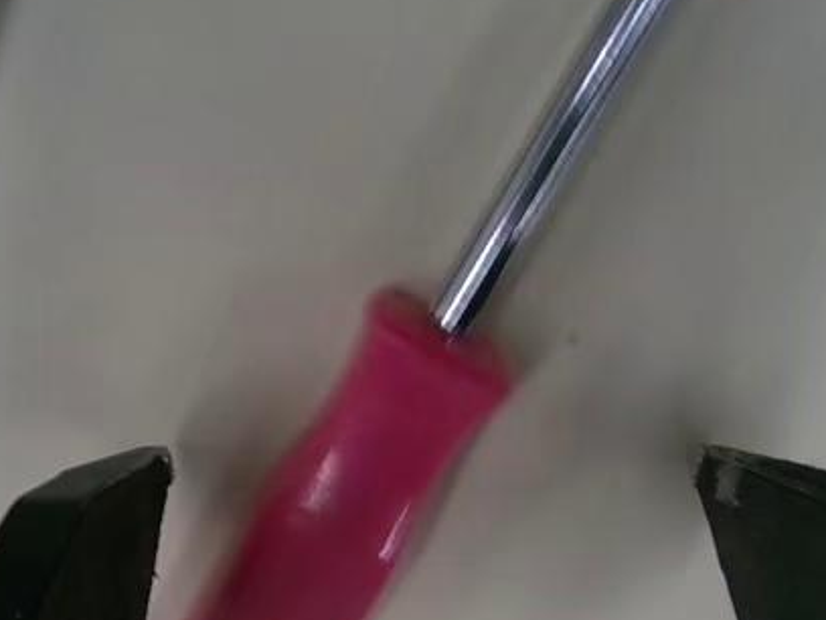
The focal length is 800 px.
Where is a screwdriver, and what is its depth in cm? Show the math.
Pixel: (424, 381)
Endpoints: (362, 334), (494, 410)
Apparent size = √((494 - 362)² + (410 - 334)²) = 152 px
Actual size ≈ 1.8 cm
Depth = focal length × actual size / apparent size = 800 × 1.8 / 152 = 9.5 cm
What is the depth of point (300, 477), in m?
0.098
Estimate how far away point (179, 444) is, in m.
0.103
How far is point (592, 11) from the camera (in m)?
0.080
